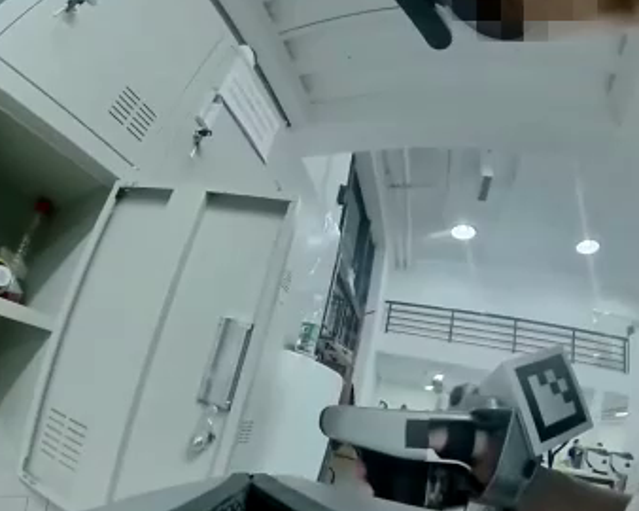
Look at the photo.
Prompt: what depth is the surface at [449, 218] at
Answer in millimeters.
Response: about 5834 mm

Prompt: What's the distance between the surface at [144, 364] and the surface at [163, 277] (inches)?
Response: about 3.9 in

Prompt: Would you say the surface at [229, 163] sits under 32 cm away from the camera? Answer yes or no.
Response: no

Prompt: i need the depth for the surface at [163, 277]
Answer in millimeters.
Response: about 284 mm

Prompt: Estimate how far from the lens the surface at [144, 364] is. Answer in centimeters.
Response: about 23.9 cm

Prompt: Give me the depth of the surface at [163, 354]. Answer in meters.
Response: about 0.250 m

